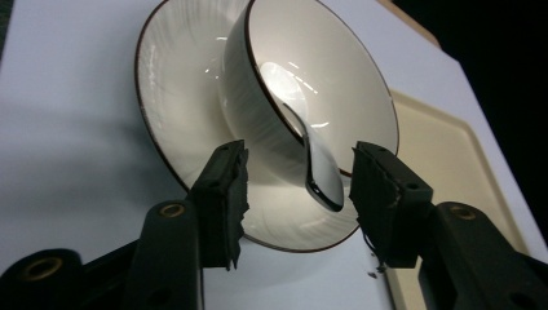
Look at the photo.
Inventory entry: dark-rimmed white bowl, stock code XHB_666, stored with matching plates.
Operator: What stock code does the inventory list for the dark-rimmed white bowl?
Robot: The stock code listed for the bowl is XHB_666.
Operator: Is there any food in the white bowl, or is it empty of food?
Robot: The bowl is empty of food.
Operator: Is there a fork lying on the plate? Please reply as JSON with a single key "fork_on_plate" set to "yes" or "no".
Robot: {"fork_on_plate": "no"}
Operator: Please compare the spot at 217,273 and the spoon at 310,155 and say which is nearer to the camera.
Robot: The spoon at 310,155.
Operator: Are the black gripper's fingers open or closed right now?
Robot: The gripper is open, with a gap between its two fingers.
